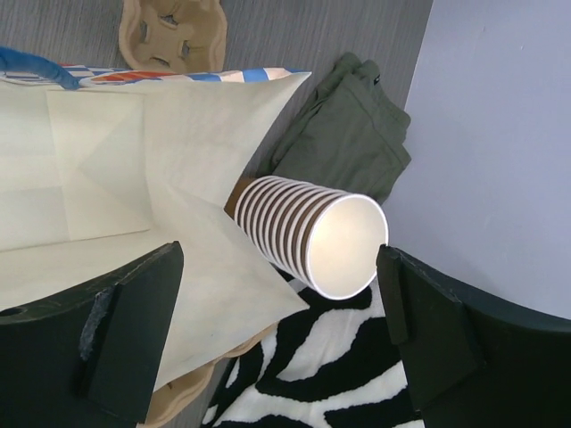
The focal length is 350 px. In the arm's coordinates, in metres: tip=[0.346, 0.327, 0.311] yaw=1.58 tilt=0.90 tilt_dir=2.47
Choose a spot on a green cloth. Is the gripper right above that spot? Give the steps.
Green cloth: at (348, 134)
Spot straight below the gripper: (114, 183)
Error right in the picture ~ 0.316 m
Error up in the picture ~ 0.053 m
Picture right, in the arm's axes = (cos(yaw), sin(yaw)) = (cos(1.58), sin(1.58)) = (-0.009, 1.000)
Picture up, in the arm's axes = (-sin(yaw), cos(yaw)) = (-1.000, -0.009)
Move = error right * picture right + error up * picture up = 0.316 * (-0.009, 1.000) + 0.053 * (-1.000, -0.009) = (-0.056, 0.316) m
New position = tip + move = (0.346, 0.327) + (-0.056, 0.316) = (0.290, 0.643) m
Distance to move = sqrt((-0.056)**2 + 0.316**2) = 0.321 m
Lined up (within 0.02 m)? 0.321 >= 0.02, so no
